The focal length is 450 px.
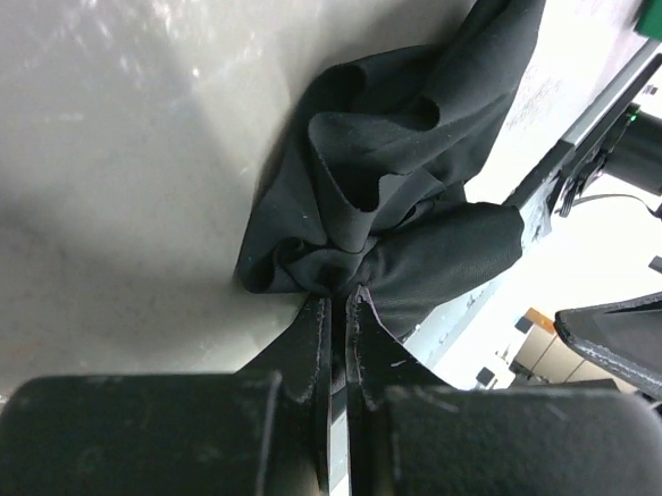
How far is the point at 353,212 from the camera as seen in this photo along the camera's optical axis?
0.110 m

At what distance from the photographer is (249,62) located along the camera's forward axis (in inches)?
3.10

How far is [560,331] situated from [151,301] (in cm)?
12.7

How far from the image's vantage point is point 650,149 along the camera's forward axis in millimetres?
368

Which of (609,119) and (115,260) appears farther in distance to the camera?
(609,119)

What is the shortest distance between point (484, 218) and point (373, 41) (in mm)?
85

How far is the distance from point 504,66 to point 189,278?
97mm

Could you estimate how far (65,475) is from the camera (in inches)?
1.20

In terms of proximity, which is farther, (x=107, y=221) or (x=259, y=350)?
(x=259, y=350)

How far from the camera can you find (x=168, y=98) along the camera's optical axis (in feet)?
0.232

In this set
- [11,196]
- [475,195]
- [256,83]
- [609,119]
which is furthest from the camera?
[609,119]

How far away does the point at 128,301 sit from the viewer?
3.50 inches

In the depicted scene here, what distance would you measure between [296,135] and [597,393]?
79mm

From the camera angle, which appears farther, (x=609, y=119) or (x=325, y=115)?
(x=609, y=119)

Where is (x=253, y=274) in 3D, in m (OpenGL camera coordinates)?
(-0.019, -0.007, -0.113)

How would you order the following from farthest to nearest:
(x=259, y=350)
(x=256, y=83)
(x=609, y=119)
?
(x=609, y=119)
(x=259, y=350)
(x=256, y=83)

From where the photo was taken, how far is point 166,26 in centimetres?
6.4

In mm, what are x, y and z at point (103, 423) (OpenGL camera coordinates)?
(-17, -13, -32)

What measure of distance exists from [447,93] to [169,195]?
0.072 m

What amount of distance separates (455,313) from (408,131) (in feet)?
0.759

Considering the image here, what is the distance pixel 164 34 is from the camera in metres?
0.065

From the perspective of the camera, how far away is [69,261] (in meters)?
0.074

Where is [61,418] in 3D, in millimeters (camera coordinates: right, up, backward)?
(-20, -13, -33)
